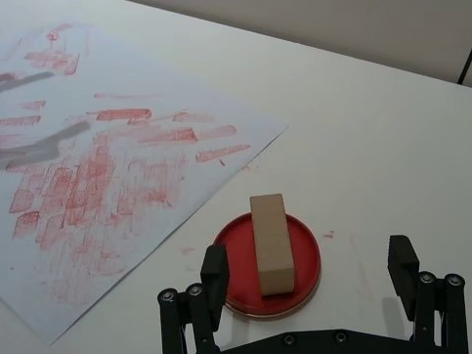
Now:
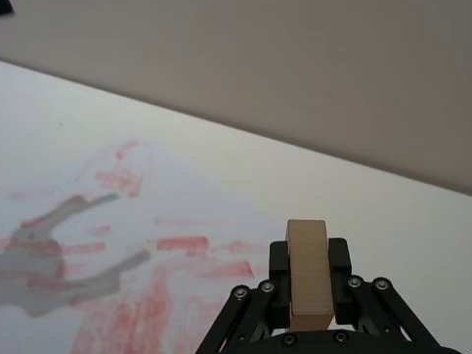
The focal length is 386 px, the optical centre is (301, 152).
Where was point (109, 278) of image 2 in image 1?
[47, 145]
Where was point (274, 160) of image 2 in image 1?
[219, 41]
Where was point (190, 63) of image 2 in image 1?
out of view
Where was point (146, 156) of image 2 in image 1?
[81, 38]
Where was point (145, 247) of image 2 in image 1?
[84, 119]
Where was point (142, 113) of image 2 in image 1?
out of view
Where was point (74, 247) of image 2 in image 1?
[6, 120]
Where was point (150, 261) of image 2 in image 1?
[89, 130]
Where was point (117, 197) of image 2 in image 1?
[51, 75]
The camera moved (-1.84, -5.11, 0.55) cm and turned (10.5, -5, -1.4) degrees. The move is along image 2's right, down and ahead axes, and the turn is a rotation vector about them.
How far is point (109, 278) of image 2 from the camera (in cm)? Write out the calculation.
Same point in image 1: (47, 145)
Lens distortion: small
Corrected for the turn = (47, 145) rotated by (-10.5, 5, 1.4) degrees = (90, 209)
Parallax in y = 209 - 278 = -69 px
Pixels from centre = 209 - 152 = 57 px
Depth = (focal length · move down - pixels from centre · move ahead) / parallax = (386 · (-5.11) - 57 · 0.55) / (-69) = (-1972.46 - 31.35) / (-69) = -2003.81 / (-69) = 29.0 cm
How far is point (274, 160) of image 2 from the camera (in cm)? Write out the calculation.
Same point in image 1: (219, 41)
Lens distortion: small
Corrected for the turn = (219, 41) rotated by (-10.5, 5, 1.4) degrees = (258, 114)
Parallax in y = 114 - 160 = -46 px
Pixels from centre = 114 - 152 = -38 px
Depth = (focal length · move down - pixels from centre · move ahead) / parallax = (386 · (-5.11) - (-38) · 0.55) / (-46) = (-1972.46 - (-20.9)) / (-46) = -1951.56 / (-46) = 42.4 cm
